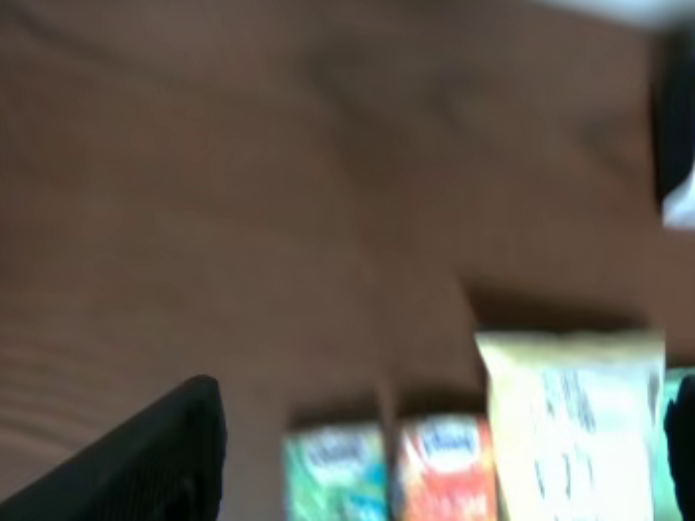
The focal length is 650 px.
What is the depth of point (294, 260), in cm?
38.9
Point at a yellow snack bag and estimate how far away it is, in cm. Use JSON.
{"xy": [577, 383], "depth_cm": 34.2}
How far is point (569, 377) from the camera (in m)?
0.343
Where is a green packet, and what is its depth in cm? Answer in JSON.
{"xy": [333, 456], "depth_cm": 33.7}
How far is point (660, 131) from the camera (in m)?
0.468
